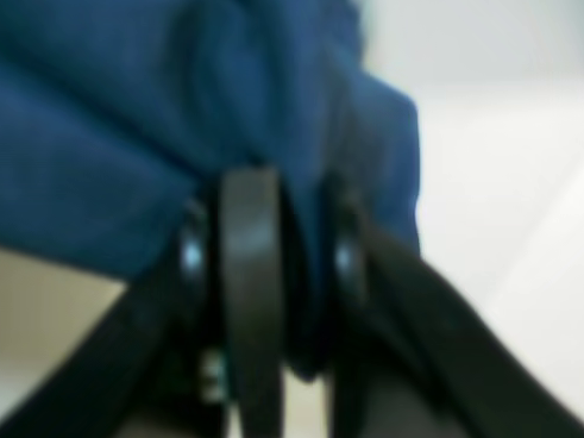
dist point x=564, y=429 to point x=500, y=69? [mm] 235 mm
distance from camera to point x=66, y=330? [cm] 20.2 cm
